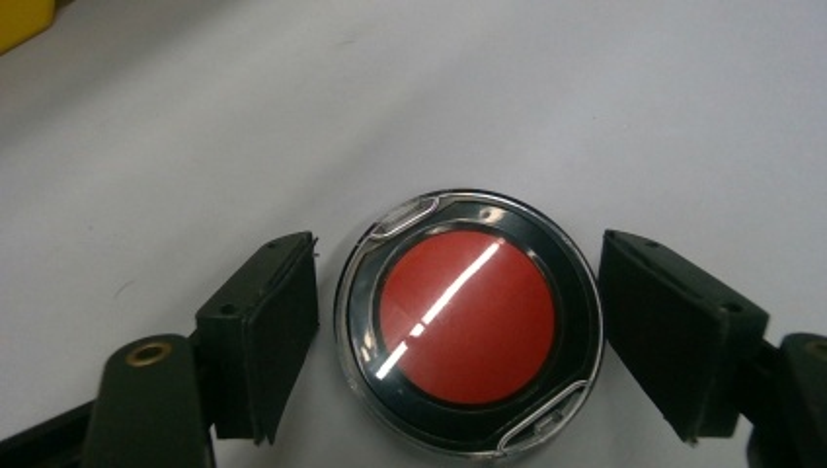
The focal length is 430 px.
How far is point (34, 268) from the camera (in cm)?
11.0
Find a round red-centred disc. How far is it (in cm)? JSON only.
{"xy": [469, 322], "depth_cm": 9.6}
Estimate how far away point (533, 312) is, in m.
0.096
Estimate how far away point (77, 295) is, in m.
0.107
